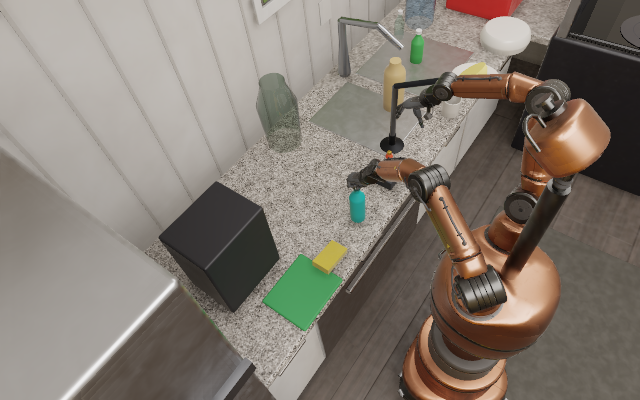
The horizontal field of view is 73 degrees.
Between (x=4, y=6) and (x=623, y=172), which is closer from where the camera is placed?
(x=4, y=6)

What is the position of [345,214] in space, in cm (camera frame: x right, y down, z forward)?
(11.4, 6.5, 193.9)

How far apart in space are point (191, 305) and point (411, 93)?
1.94 metres

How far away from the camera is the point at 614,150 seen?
278.2 centimetres

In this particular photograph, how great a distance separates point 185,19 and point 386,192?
1.21 metres

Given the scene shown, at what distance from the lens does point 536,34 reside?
8.425 feet

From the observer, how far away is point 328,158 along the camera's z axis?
7.037 ft

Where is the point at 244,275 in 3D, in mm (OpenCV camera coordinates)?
(-286, 286, 1637)

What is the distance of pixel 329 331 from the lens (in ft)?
7.29

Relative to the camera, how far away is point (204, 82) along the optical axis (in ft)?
7.30

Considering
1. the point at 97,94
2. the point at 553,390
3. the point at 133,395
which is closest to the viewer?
the point at 133,395

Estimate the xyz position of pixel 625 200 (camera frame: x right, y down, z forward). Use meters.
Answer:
(2.061, 0.003, 2.914)

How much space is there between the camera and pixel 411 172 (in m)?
1.26

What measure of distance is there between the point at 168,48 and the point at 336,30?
1.43 metres

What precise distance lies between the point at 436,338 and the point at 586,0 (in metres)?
2.10

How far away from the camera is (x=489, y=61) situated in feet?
8.08

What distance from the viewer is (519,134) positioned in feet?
10.29

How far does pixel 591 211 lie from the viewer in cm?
288.9

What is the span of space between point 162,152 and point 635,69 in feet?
8.48

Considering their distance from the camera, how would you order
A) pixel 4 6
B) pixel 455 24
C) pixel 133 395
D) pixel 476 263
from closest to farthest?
pixel 133 395, pixel 476 263, pixel 4 6, pixel 455 24

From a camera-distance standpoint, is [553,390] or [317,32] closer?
[553,390]

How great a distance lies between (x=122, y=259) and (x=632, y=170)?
10.392 ft
